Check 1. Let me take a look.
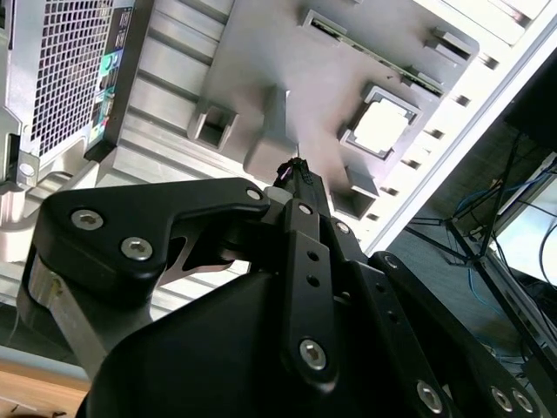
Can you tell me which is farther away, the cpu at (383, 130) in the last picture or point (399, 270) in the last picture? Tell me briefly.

Looks like the cpu at (383, 130) in the last picture.

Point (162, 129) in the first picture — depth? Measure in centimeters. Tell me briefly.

It's roughly 36.5 cm from the lens.

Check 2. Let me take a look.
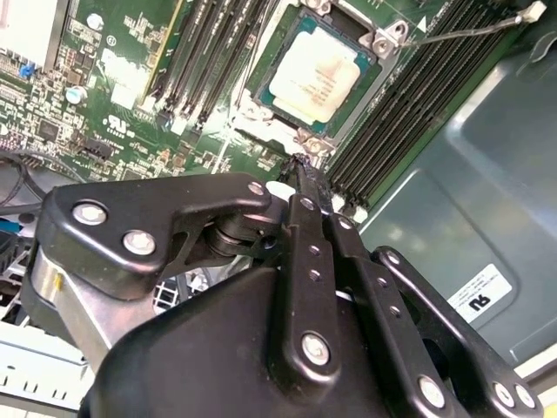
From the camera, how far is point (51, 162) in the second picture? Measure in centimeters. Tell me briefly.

Close to 23.6 cm.

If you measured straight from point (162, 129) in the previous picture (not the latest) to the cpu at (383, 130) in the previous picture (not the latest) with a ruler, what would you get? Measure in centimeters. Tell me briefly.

Best guess: 22.8 cm.

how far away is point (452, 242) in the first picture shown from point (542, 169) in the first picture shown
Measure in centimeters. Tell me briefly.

That's roughly 41.4 cm.

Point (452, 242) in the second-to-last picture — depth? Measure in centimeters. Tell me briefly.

The camera is 134.3 cm from point (452, 242) in the second-to-last picture.

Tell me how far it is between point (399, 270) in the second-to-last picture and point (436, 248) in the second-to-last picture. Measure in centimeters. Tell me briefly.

Around 156.5 cm.

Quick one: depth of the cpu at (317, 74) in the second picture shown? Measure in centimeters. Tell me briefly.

The depth is 20.0 cm.

